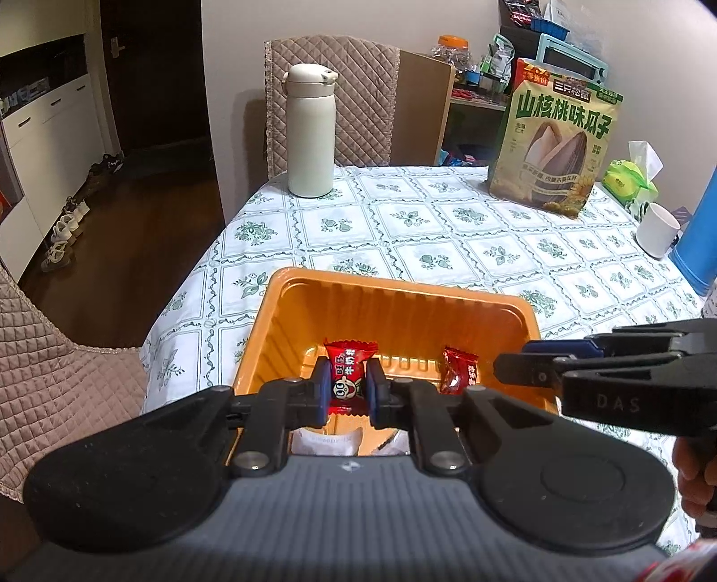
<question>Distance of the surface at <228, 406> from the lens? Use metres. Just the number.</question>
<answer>0.087</answer>
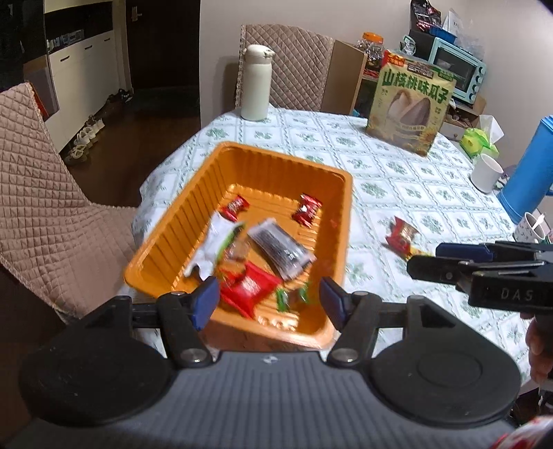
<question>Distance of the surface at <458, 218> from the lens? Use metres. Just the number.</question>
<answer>0.441</answer>
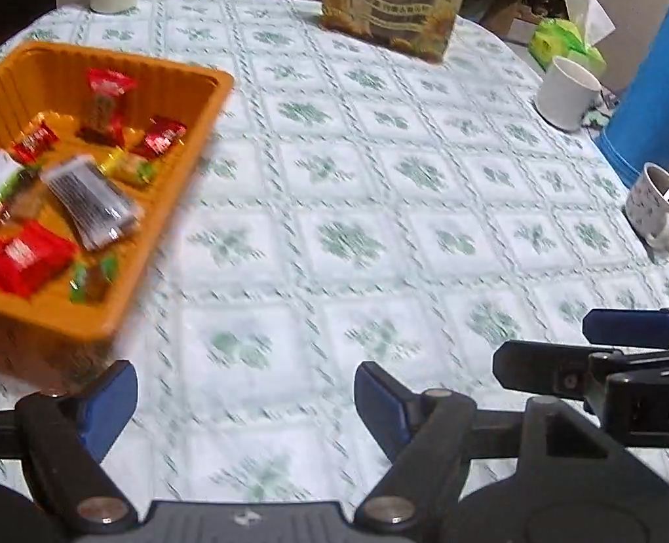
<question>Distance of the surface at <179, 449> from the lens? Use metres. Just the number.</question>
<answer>0.254</answer>
